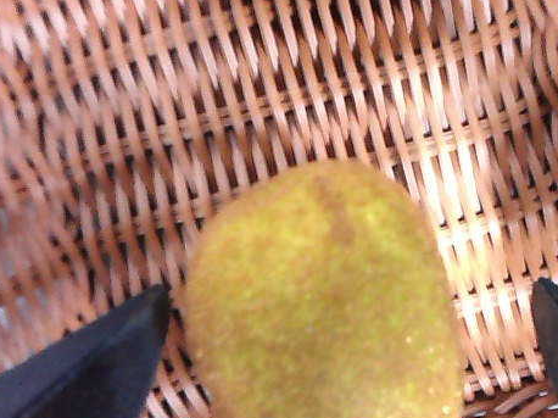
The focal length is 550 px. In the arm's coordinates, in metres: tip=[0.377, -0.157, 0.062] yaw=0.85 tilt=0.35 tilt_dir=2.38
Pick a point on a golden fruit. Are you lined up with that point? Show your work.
Golden fruit: at (325, 311)
Spot straight below the gripper: (357, 297)
Error right in the picture ≈ -0.005 m
Error up in the picture ≈ 0.003 m
Picture right, in the arm's axes = (cos(yaw), sin(yaw)) = (cos(0.85), sin(0.85)) = (0.660, 0.751)
Picture up, in the arm's axes = (-sin(yaw), cos(yaw)) = (-0.751, 0.660)
Move = error right · picture right + error up · picture up = -0.005 · (0.660, 0.751) + 0.003 · (-0.751, 0.660) = (-0.006, -0.002) m
New position = tip + move = (0.377, -0.157) + (-0.006, -0.002) = (0.371, -0.159) m
Length of the move = √((-0.006)² + (-0.002)²) = 0.006 m
Lined up (within 0.02 m)? 0.006 < 0.02, so yes
